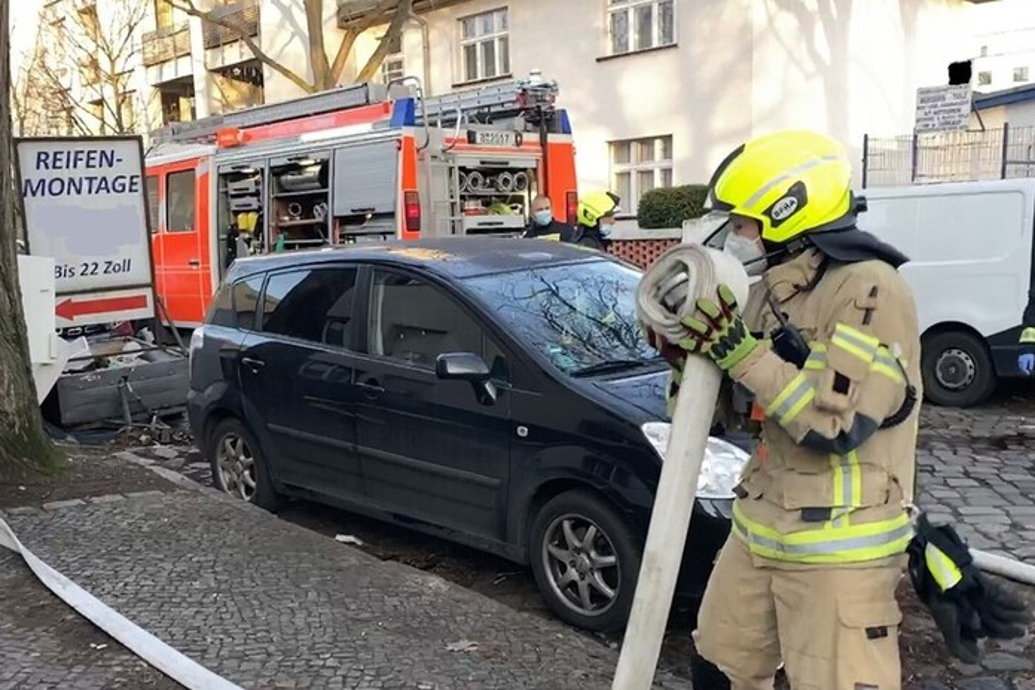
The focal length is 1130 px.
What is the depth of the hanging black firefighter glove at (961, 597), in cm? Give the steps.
Edges: (920, 512), (994, 638)
Real size ≈ 33.5 cm
Apparent size = √((994 − 920)² + (638 − 512)²) = 146 px
Depth = focal length × real size / apparent size = 1130 × 33.5 / 146 = 259.3 cm
